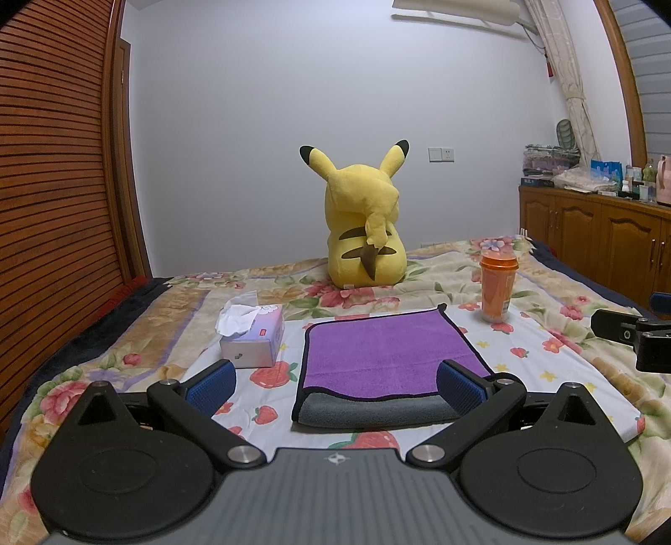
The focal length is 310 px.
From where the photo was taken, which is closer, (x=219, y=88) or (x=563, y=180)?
(x=563, y=180)

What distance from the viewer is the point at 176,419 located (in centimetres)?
7.0

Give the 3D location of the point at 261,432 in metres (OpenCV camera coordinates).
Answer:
(-0.099, 0.181, 0.360)

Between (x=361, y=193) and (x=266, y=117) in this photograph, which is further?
(x=266, y=117)

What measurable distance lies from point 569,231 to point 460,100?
1045 mm

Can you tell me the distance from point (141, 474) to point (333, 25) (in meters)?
2.164

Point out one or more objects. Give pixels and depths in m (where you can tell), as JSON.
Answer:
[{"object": "tissue box", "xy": [251, 339], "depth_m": 0.496}, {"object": "yellow plush toy", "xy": [362, 234], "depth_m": 0.862}, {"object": "slatted wardrobe", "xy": [54, 188]}, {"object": "orange cup", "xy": [496, 289], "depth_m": 0.560}, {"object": "purple towel", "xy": [385, 356], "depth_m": 0.512}]

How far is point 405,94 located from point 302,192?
35.21 inches

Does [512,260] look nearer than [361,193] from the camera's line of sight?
Yes

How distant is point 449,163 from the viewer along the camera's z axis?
176.0cm

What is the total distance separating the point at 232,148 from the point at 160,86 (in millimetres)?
726

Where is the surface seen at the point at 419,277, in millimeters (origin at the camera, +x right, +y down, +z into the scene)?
(239, -39, 915)

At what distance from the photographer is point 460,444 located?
63mm

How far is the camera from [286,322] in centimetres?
68.1

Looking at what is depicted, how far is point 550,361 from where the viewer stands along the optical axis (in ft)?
1.400

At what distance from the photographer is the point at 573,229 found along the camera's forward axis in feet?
4.400

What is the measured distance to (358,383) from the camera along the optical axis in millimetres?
446

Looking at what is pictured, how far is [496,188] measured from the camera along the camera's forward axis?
1817 millimetres
